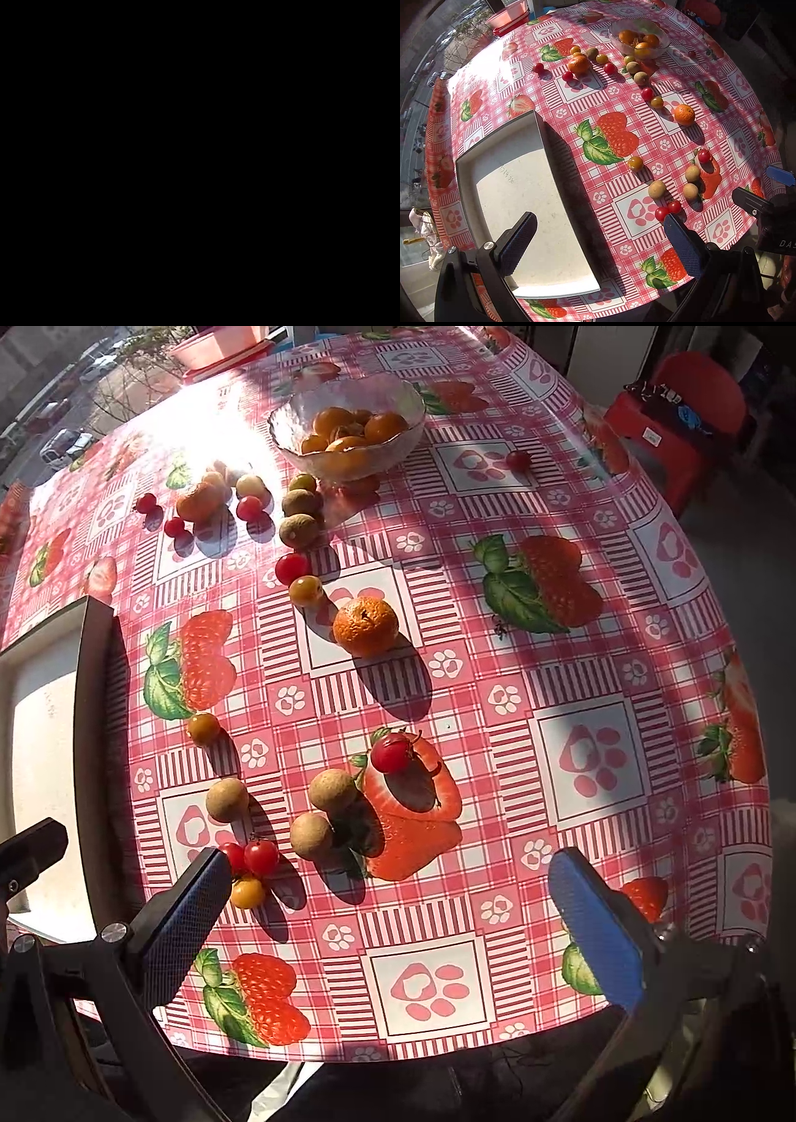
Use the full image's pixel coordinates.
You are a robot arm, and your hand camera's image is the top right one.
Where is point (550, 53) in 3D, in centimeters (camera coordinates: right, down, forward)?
(-10.8, -25.6, 25.3)

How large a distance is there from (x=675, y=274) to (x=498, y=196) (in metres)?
0.341

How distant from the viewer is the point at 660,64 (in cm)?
23.9

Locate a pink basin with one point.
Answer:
(509,14)

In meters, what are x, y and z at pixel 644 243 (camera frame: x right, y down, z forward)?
(0.070, 0.115, 0.209)

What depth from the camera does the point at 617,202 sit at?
218 mm

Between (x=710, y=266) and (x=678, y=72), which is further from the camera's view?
(x=678, y=72)

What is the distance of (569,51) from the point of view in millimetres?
251

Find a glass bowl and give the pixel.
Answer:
[657, 30]

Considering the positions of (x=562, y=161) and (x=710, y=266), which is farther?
(x=562, y=161)

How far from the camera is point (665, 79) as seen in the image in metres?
0.234

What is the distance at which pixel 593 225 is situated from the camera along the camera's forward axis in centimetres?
21.6

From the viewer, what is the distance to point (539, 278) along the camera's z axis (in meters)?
0.207

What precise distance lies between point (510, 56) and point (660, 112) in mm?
379

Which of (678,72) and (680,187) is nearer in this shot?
(680,187)

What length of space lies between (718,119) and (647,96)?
0.531ft

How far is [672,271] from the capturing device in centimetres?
19.9

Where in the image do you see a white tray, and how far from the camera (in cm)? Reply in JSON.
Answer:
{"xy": [474, 158], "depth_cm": 22.8}

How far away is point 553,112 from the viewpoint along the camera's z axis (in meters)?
0.237

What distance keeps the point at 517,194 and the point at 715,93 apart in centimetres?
43.3
